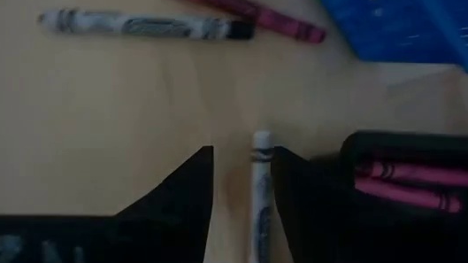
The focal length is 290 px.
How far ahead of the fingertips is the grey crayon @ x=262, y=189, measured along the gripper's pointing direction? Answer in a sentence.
To be level with the grey crayon @ x=262, y=189, the gripper must still advance 1.6 cm.
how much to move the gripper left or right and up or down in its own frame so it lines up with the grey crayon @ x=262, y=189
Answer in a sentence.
Aligning the claw with the grey crayon @ x=262, y=189 in the gripper frame takes 1.0 cm to the right and 2.4 cm down.
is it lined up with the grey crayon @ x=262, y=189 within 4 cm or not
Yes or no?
Yes.
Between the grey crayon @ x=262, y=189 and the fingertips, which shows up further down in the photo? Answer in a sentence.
In the photo, the grey crayon @ x=262, y=189 appears further down.
